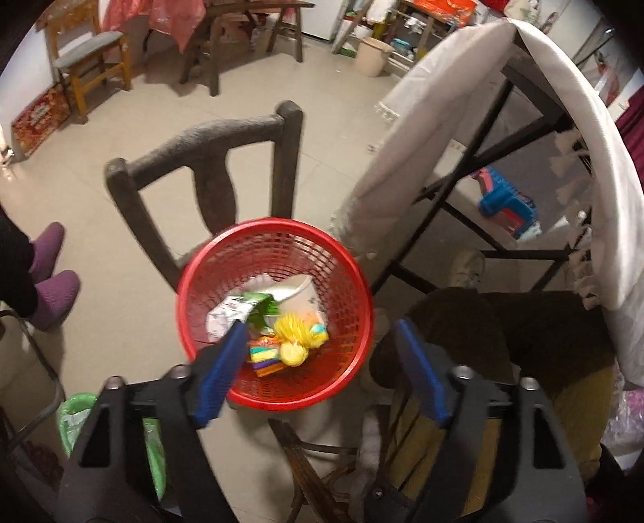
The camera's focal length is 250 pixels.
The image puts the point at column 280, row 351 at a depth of 29.2 centimeters.
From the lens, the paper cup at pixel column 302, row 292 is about 32.2 centimeters away.
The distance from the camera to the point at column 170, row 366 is 51.0 centimeters.
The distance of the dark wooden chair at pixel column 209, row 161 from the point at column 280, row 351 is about 24.6 centimeters.
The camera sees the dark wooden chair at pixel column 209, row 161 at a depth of 25.2 centimeters.
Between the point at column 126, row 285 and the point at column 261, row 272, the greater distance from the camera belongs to the point at column 126, row 285.
